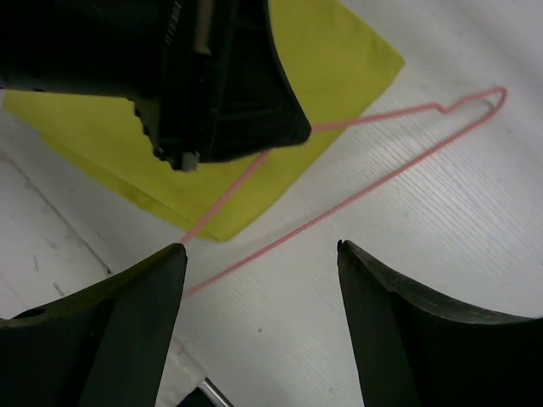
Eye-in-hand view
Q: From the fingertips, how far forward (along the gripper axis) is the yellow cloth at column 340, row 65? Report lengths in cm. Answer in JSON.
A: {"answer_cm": 21.3}
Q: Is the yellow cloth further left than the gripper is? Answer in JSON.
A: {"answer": false}
